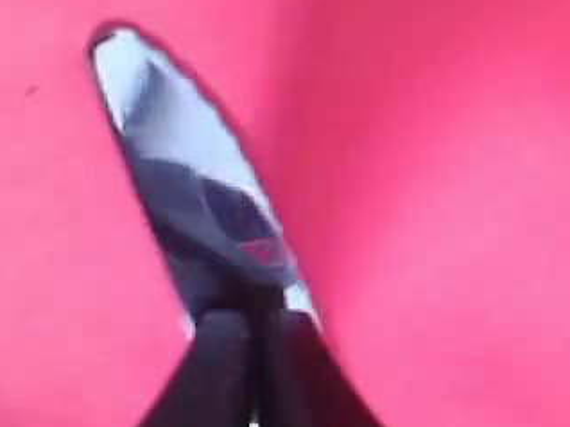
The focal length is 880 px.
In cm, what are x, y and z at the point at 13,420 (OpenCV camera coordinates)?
(-3.7, 2.8, 12.4)

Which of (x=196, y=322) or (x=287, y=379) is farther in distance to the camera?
(x=196, y=322)

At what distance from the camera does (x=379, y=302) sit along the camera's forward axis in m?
0.137

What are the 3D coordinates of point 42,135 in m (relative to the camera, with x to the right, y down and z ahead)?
(-0.031, -0.010, 0.112)

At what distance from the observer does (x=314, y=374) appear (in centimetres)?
9.9

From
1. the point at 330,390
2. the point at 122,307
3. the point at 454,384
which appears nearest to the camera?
the point at 330,390

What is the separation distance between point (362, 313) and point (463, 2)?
0.049m

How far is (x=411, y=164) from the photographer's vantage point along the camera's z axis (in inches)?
5.23

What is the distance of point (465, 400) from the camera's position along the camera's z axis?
0.489 feet

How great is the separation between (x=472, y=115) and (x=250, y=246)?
0.040m

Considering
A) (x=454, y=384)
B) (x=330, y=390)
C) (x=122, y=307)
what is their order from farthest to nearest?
(x=454, y=384)
(x=122, y=307)
(x=330, y=390)

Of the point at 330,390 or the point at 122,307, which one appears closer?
the point at 330,390

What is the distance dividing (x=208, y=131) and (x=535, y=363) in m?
0.071

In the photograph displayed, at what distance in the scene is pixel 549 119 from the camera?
13.9 cm

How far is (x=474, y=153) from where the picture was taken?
13.6cm

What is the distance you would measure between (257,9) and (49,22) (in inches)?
1.07

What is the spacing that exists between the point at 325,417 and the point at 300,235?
0.041 m

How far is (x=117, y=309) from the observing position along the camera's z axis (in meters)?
0.123

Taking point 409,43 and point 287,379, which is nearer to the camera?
point 287,379

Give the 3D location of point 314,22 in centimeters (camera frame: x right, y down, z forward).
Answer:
(0.4, -2.6, 12.0)

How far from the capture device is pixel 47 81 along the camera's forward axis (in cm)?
11.0

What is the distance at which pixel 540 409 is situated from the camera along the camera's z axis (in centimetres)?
15.4
